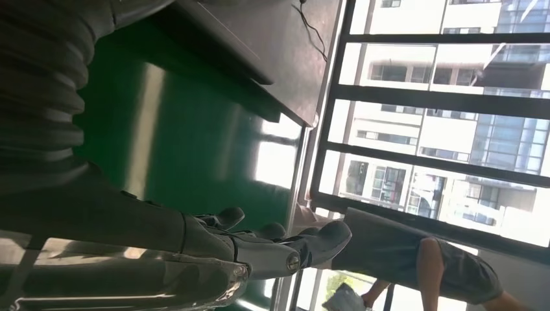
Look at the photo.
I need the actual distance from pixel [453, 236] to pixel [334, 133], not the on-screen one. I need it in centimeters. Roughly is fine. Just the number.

112

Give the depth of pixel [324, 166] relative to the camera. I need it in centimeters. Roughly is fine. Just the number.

221

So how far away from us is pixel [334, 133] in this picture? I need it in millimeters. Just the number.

2226

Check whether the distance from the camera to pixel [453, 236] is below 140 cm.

no

